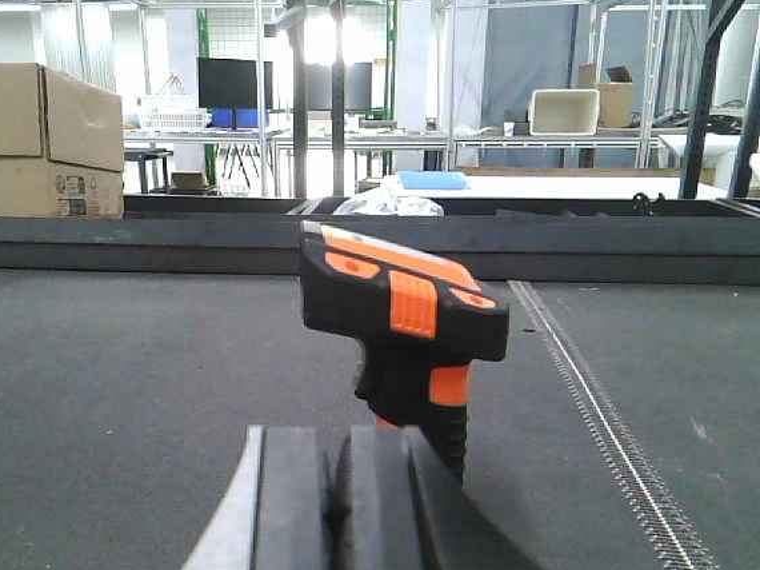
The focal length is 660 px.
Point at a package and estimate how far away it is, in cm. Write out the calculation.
Position in the image: (11, 138)
Endpoints: (15, 63), (15, 215)
Size in pixels = 215 - 63 = 152 px
Physical size: about 21.7 cm
Depth = focal length * physical size / size in pixels = 660 * 21.7 / 152 = 94.2 cm
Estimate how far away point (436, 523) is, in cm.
8.9
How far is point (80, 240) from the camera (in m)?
0.967
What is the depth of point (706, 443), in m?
0.479
